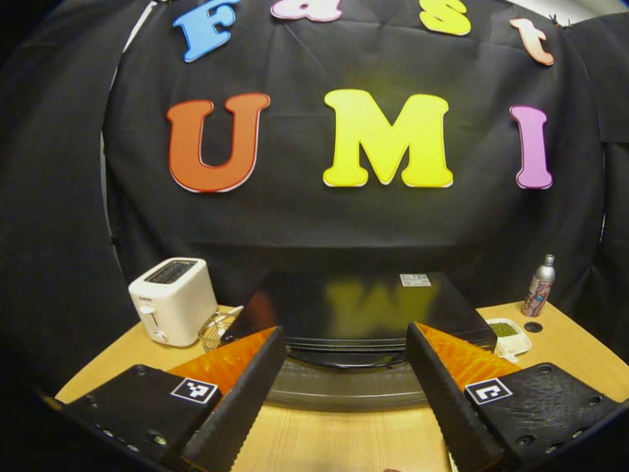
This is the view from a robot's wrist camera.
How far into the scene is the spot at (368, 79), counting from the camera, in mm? About 556 mm.
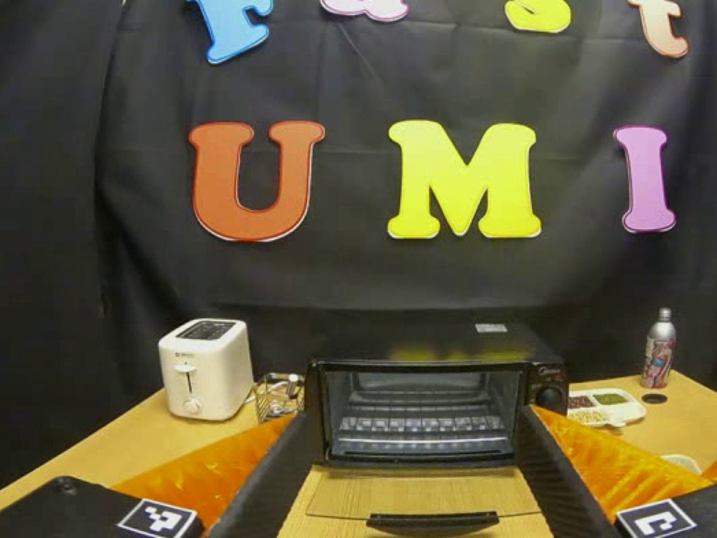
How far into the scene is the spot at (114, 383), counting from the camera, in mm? About 921 mm.
